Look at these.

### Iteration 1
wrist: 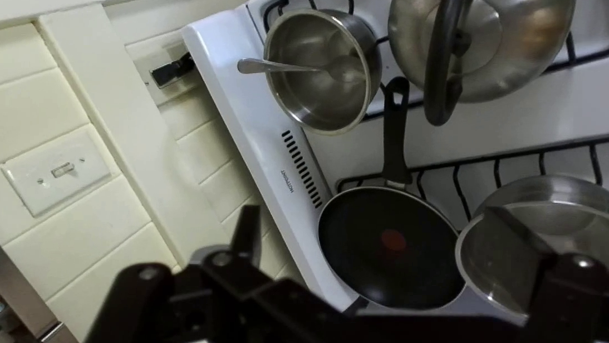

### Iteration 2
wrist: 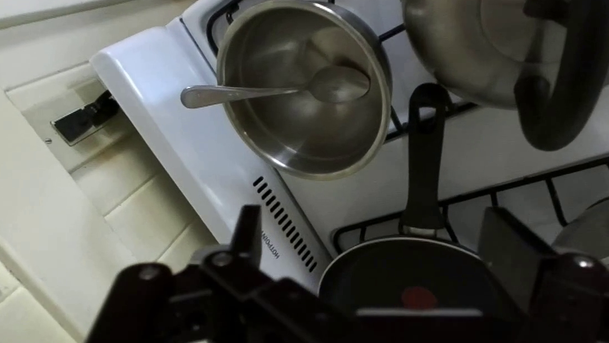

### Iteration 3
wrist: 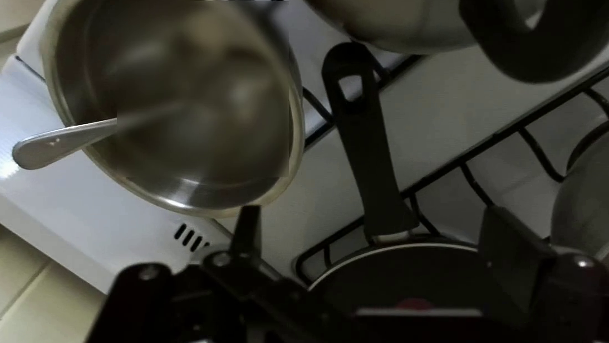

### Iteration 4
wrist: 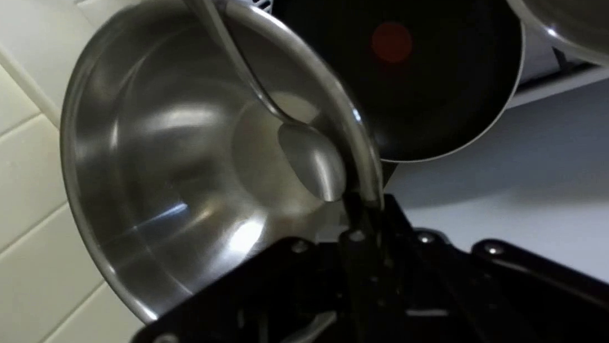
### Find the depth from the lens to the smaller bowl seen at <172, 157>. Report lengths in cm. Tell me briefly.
24.8 cm from the camera.

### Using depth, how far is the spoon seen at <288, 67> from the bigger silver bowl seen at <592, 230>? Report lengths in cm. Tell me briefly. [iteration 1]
Around 45.2 cm, point to point.

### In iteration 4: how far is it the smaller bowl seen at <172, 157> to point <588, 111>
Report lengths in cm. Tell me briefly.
Roughly 48.3 cm.

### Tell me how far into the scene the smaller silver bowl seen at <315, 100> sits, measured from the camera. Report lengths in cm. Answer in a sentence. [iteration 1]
The smaller silver bowl seen at <315, 100> sits about 61.5 cm away.

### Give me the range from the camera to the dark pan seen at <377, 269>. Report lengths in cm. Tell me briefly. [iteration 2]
Roughly 52.2 cm.

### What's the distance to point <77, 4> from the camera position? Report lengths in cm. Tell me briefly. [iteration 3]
Maybe 23.5 cm.

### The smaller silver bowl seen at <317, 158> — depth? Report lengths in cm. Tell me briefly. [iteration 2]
Approximately 41.7 cm.

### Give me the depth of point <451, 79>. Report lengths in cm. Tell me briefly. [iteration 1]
Maybe 43.1 cm.

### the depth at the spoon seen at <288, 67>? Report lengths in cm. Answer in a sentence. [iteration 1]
The camera is 58.1 cm from the spoon seen at <288, 67>.

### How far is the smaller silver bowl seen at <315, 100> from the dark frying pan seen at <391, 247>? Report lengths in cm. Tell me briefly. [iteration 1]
About 29.8 cm, straight-line.

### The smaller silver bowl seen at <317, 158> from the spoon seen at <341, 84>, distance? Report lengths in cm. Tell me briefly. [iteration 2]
Roughly 8.3 cm in a straight line.

